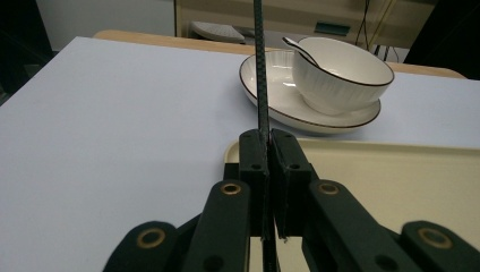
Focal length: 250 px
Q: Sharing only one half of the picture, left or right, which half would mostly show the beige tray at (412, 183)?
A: right
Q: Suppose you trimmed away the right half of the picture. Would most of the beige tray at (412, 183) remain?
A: no
